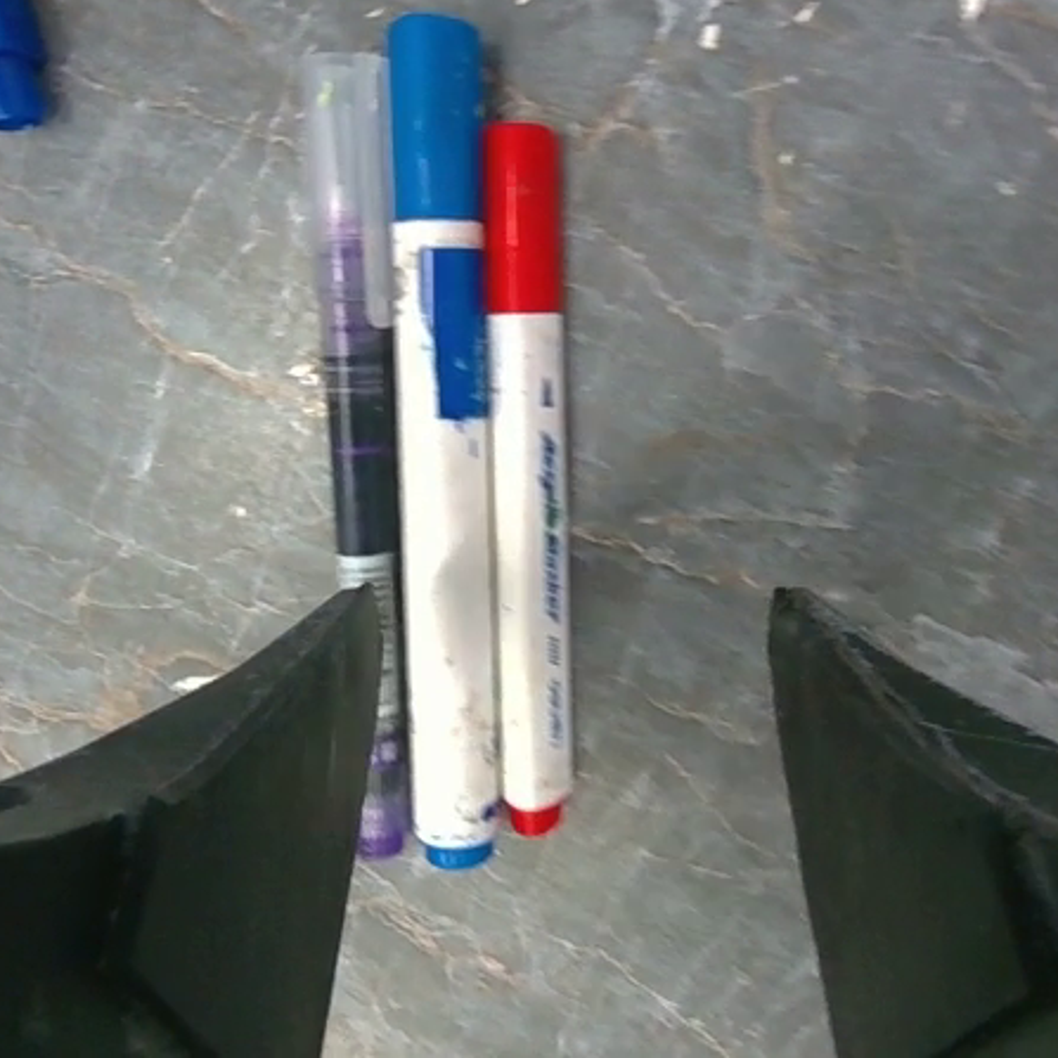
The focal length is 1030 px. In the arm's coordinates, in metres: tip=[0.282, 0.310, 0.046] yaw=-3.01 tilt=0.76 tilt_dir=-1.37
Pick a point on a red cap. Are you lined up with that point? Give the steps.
Red cap: at (519, 145)
Where the gripper would land, going straight down: (592, 562)
Offset right in the image ≈ -0.010 m
Offset up in the image ≈ 0.070 m
Image right, in the arm's axes = (cos(yaw), sin(yaw)) = (cos(-3.01), sin(-3.01)) = (-0.991, -0.131)
Image up, in the arm's axes = (-sin(yaw), cos(yaw)) = (0.131, -0.991)
Move = offset right × image right + offset up × image up = -0.010 × (-0.991, -0.131) + 0.070 × (0.131, -0.991) = (0.019, -0.068) m
Target = tip + move = (0.282, 0.310) + (0.019, -0.068) = (0.301, 0.242) m
Length of the move = √(0.019² + (-0.068)²) = 0.071 m
Lined up (within 0.02 m)? 0.071 ≥ 0.02, so no
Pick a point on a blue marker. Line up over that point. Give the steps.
Blue marker: at (434, 41)
Where the gripper would land, going straight down: (592, 562)
Offset right in the image ≈ -0.022 m
Offset up in the image ≈ 0.085 m
Image right, in the arm's axes = (cos(yaw), sin(yaw)) = (cos(-3.01), sin(-3.01)) = (-0.991, -0.131)
Image up, in the arm's axes = (-sin(yaw), cos(yaw)) = (0.131, -0.991)
Move = offset right × image right + offset up × image up = -0.022 × (-0.991, -0.131) + 0.085 × (0.131, -0.991) = (0.033, -0.081) m
Target = tip + move = (0.282, 0.310) + (0.033, -0.081) = (0.315, 0.229) m
Length of the move = √(0.033² + (-0.081)²) = 0.087 m
Lined up before moving (within 0.02 m)? 0.087 ≥ 0.02, so no
